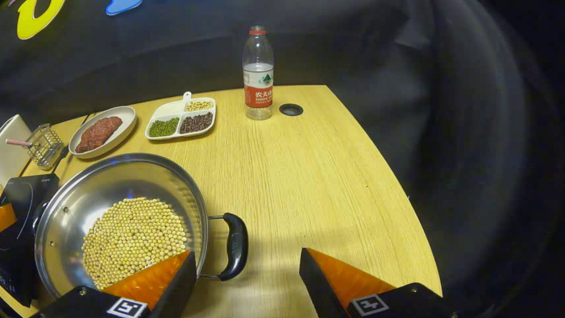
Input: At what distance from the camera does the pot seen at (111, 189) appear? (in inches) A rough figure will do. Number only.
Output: 10
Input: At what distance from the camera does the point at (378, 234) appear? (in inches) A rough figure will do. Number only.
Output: 10
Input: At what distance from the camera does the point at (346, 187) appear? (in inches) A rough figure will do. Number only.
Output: 12
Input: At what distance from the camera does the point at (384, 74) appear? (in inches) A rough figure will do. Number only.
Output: 21
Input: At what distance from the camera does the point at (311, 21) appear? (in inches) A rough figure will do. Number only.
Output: 17
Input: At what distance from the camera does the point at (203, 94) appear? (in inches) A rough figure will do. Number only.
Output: 22
